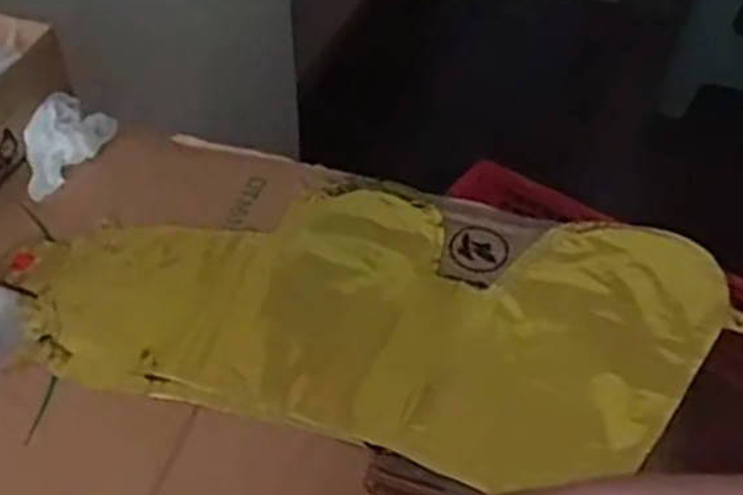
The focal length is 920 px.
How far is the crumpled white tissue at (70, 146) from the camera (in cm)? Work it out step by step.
Edges: (112, 117), (30, 198)
True size ≈ 8.2 cm
Size in the image = √((112 − 30)² + (198 − 117)²) = 115 px
Distance from the camera = focal length × true size ÷ size in the image = 920 × 8.2 ÷ 115 = 65.6 cm
